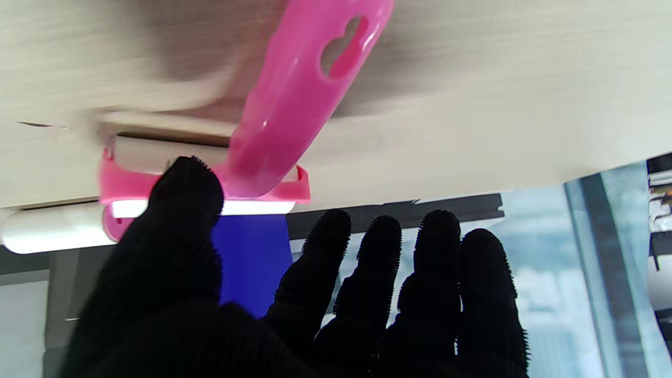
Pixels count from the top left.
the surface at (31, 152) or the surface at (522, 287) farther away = the surface at (522, 287)
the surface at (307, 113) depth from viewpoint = 0.102 m
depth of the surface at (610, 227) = 0.528 m
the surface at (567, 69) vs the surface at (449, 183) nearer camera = the surface at (567, 69)
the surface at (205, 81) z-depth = 0.116 m
